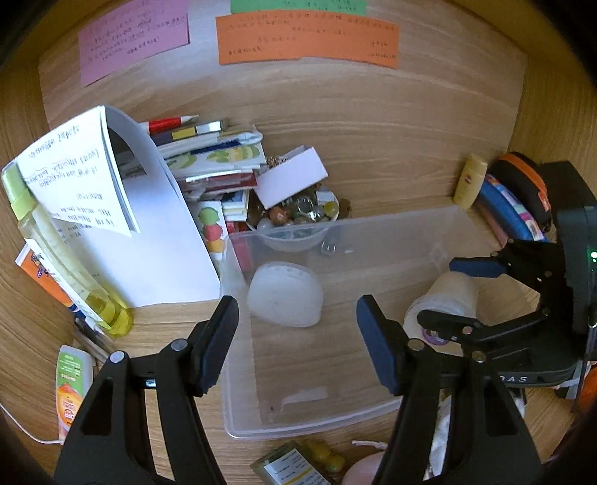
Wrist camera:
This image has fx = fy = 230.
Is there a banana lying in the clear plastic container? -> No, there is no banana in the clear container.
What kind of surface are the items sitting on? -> A light wood-grain surface
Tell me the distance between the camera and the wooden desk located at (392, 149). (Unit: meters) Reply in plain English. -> It's roughly 0.28 metres from the lens.
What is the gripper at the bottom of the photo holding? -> It doesn't appear to be holding anything.
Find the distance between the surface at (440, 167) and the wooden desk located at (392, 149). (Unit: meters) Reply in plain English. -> 0.11 metres or so.
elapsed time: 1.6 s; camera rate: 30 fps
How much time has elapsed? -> The elapsed time is 1.6 s.
